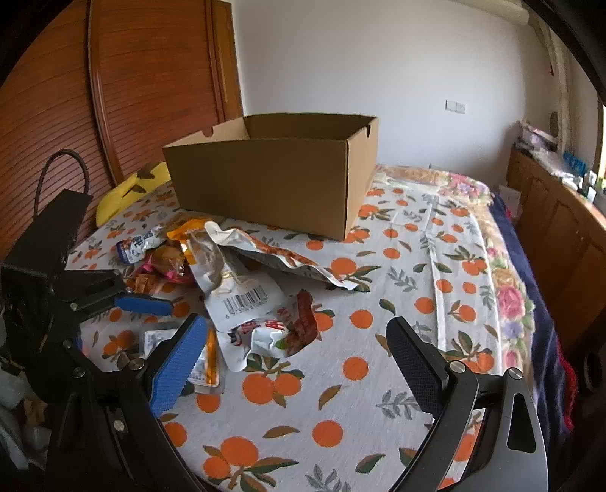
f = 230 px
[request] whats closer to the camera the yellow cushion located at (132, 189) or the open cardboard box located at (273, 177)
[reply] the open cardboard box
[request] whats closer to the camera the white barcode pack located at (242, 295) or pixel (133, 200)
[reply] the white barcode pack located at (242, 295)
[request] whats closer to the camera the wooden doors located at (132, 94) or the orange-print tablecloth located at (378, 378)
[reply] the orange-print tablecloth
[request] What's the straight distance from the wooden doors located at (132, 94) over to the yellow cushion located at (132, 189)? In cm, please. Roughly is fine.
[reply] 42 cm
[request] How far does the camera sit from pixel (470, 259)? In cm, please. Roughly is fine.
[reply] 24 cm
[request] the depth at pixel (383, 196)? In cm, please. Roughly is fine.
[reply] 37 cm
